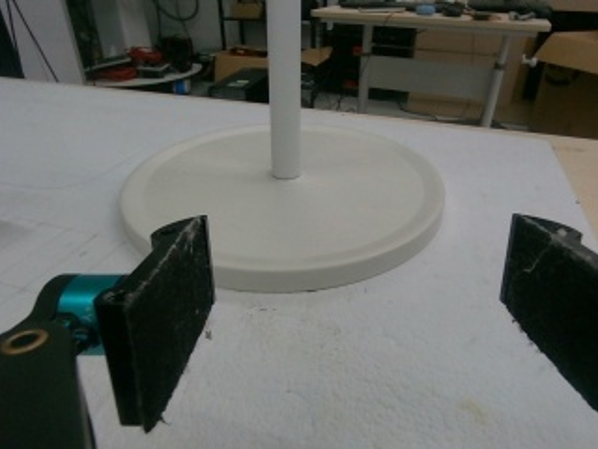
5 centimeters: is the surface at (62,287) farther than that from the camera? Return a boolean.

true

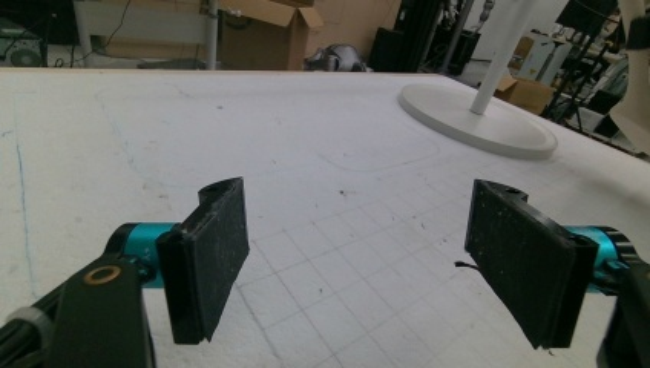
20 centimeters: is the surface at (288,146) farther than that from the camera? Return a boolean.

true

